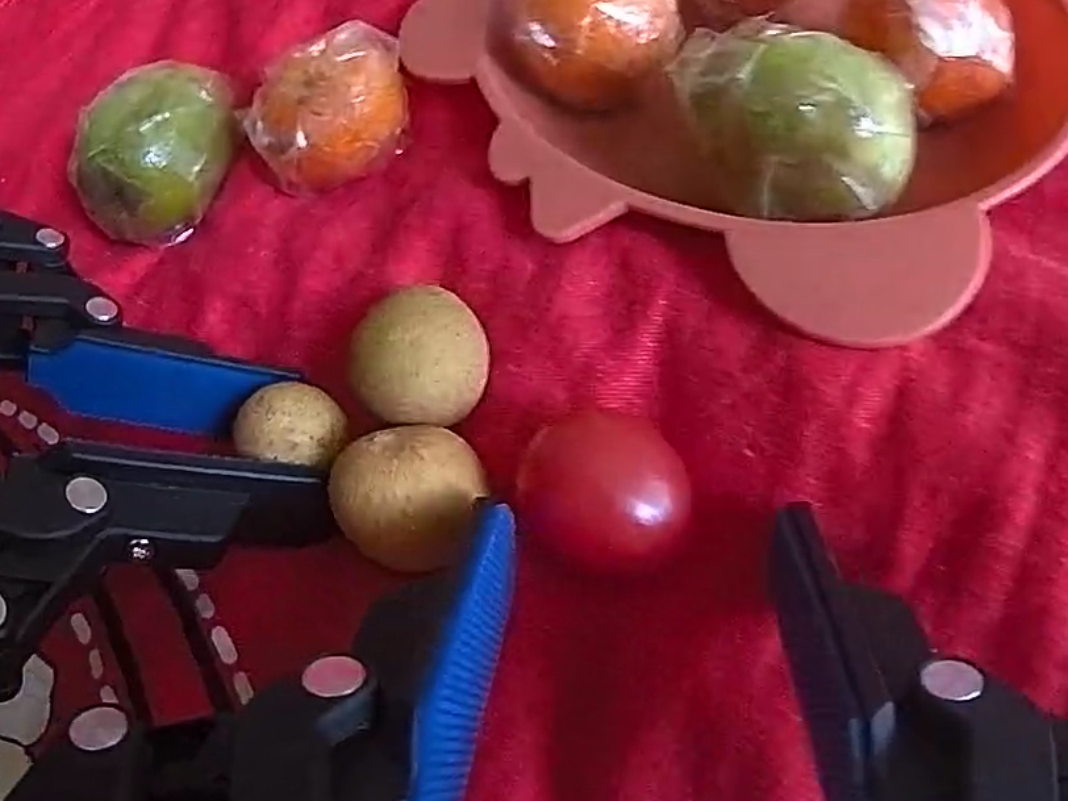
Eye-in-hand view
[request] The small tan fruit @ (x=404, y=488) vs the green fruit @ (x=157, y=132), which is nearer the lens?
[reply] The small tan fruit
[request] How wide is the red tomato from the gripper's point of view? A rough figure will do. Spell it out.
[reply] Twenty-eight millimetres
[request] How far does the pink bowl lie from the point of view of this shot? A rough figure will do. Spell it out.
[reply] One hundred thirty-six millimetres
